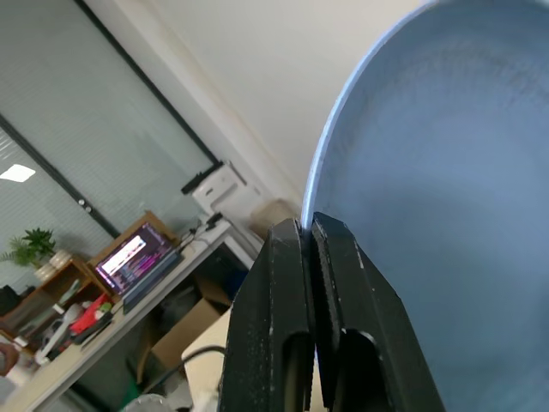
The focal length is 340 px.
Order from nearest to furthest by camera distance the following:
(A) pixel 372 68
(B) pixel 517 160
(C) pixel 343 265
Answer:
(C) pixel 343 265
(A) pixel 372 68
(B) pixel 517 160

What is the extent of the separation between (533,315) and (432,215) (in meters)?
0.057

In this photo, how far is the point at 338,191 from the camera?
11.4cm

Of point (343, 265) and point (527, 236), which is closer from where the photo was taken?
point (343, 265)

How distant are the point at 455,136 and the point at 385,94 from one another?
0.143ft

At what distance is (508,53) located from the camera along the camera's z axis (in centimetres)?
14.4

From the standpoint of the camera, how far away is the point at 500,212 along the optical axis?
0.140 m

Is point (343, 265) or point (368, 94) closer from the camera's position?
point (343, 265)

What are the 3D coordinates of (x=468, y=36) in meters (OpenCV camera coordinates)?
(0.079, -0.067, 0.133)

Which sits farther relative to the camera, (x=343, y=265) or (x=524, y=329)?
(x=524, y=329)

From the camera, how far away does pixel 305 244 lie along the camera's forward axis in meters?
0.084

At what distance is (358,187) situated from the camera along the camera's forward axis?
0.118m

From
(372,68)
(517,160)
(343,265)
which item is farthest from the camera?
(517,160)

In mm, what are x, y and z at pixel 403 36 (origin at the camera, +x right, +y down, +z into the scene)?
(43, -54, 107)

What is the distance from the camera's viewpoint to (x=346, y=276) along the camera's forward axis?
68 mm

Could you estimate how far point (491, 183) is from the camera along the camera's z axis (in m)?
0.143

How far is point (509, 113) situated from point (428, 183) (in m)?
0.058

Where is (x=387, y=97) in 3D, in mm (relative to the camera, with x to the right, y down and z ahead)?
(42, -39, 122)

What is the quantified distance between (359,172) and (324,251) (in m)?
0.052

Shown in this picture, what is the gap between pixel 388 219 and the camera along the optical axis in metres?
0.121

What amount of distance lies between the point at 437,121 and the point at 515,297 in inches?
3.02

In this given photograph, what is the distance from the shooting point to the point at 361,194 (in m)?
0.118

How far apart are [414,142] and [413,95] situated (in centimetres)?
1.8
